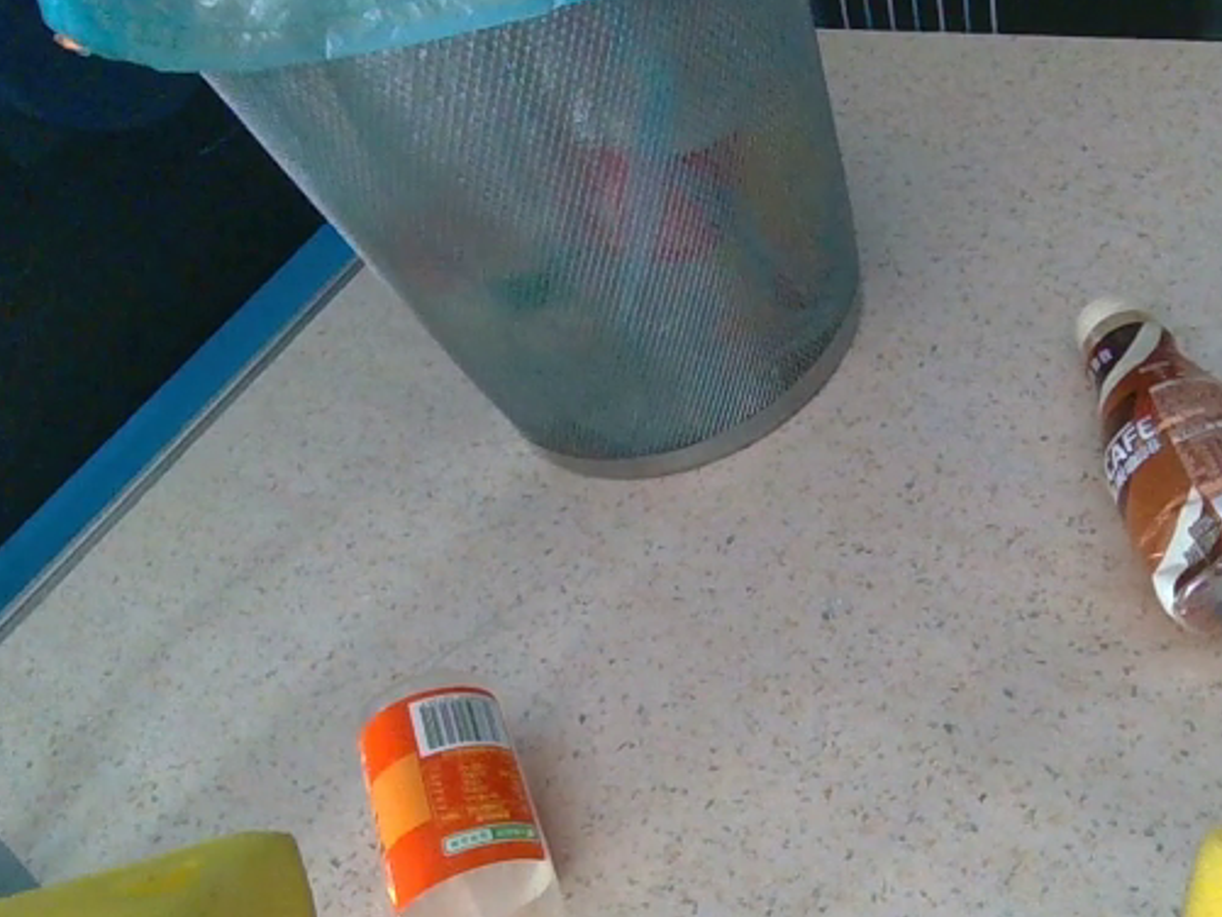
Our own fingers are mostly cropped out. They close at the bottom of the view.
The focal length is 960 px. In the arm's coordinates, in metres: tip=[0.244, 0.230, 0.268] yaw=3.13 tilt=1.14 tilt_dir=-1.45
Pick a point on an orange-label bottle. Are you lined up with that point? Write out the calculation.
Orange-label bottle: at (442, 771)
Spot straight below the gripper: below the picture
Offset right in the picture ~ -0.171 m
Offset up in the picture ~ 0.114 m
Picture right, in the arm's axes = (cos(yaw), sin(yaw)) = (cos(3.13), sin(3.13)) = (-1.000, 0.012)
Picture up, in the arm's axes = (-sin(yaw), cos(yaw)) = (-0.012, -1.000)
Move = offset right * picture right + offset up * picture up = -0.171 * (-1.000, 0.012) + 0.114 * (-0.012, -1.000) = (0.170, -0.116) m
Goal = tip + move = (0.244, 0.230) + (0.170, -0.116) = (0.414, 0.114) m
Length of the move = sqrt(0.170**2 + (-0.116)**2) = 0.206 m
Lined up (within 0.02 m)? 0.206 >= 0.02, so no
